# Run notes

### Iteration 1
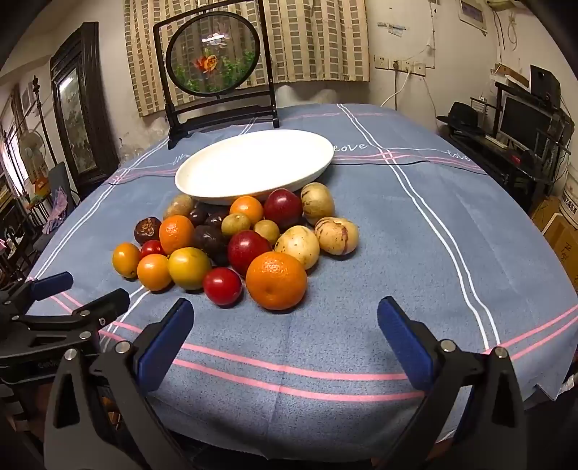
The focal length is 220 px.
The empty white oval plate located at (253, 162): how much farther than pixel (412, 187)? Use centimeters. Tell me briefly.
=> 9.8 centimetres, approximately.
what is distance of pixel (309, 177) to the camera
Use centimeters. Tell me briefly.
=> Maybe 26.1 centimetres.
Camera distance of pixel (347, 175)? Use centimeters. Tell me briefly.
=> 31.5 centimetres, roughly.

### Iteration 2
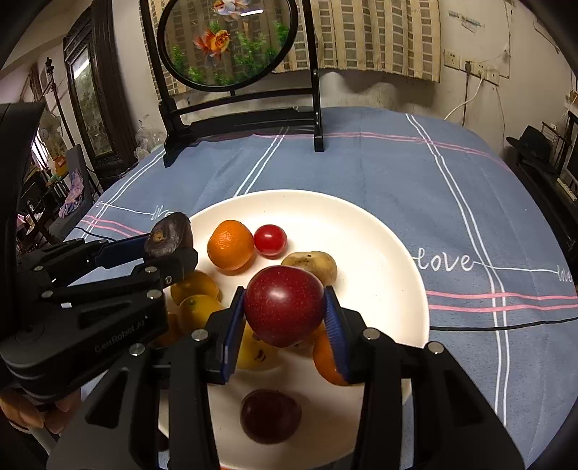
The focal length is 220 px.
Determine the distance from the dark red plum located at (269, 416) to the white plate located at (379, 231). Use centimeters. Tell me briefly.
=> Roughly 16.8 centimetres in a straight line.

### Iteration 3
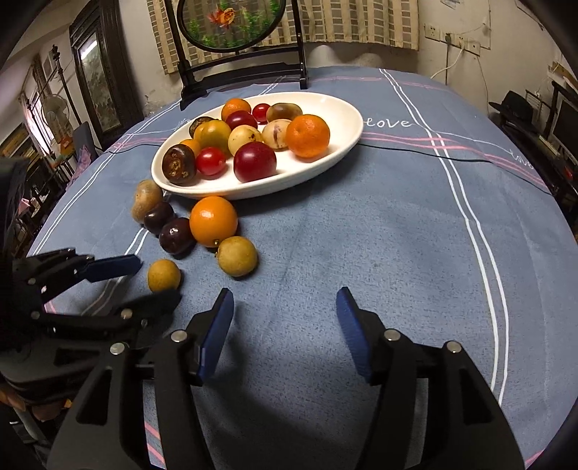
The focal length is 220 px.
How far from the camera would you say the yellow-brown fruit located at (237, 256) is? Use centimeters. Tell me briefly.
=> The depth is 13.6 centimetres.
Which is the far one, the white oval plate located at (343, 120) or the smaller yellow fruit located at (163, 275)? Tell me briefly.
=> The white oval plate is further away.
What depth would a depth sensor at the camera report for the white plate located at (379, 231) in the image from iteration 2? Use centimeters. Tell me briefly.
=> About 18.7 centimetres.
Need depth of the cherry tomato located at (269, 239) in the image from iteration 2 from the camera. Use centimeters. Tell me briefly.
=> I'd estimate 20.2 centimetres.

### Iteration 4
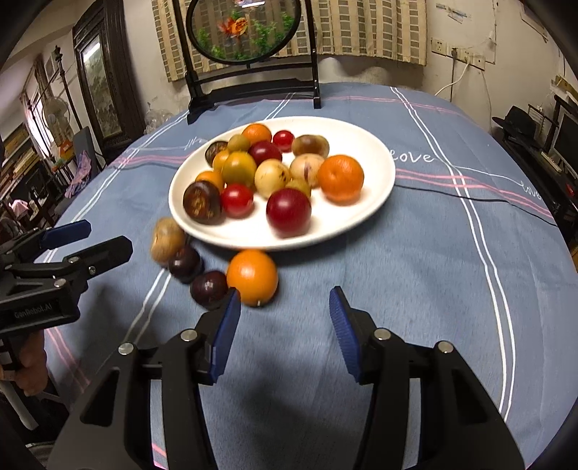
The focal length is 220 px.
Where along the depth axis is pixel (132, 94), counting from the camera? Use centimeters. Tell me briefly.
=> About 104.3 centimetres from the camera.

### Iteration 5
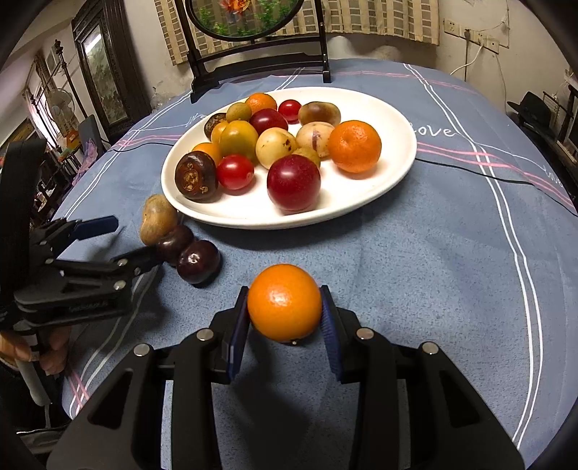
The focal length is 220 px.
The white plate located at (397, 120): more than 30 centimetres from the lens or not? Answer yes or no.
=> no
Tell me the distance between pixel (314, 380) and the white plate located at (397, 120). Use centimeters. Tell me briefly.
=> roughly 23.8 centimetres
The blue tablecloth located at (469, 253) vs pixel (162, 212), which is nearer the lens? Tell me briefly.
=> The blue tablecloth located at (469, 253) is nearer the lens.
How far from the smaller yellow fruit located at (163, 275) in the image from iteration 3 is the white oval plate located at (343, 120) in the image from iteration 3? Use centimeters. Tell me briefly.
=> 25.4 centimetres
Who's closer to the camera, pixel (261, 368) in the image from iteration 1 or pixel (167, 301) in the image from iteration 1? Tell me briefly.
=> That would be pixel (261, 368) in the image from iteration 1.
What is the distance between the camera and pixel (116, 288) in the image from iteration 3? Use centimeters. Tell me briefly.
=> The camera is 15.5 centimetres from pixel (116, 288) in the image from iteration 3.
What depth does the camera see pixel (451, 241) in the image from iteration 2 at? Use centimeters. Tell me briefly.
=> 19.5 centimetres, roughly.
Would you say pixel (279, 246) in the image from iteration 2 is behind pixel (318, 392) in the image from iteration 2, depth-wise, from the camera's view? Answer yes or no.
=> yes
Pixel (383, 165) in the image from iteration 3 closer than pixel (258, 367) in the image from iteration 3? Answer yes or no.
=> no
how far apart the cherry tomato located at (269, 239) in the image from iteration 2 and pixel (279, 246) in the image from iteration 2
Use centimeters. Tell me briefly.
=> That's roughly 1.1 centimetres.
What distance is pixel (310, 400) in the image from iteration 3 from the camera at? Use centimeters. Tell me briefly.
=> About 9.2 centimetres.
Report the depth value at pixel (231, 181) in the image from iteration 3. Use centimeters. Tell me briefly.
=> About 21.3 centimetres from the camera.
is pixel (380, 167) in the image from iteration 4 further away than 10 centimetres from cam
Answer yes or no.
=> yes
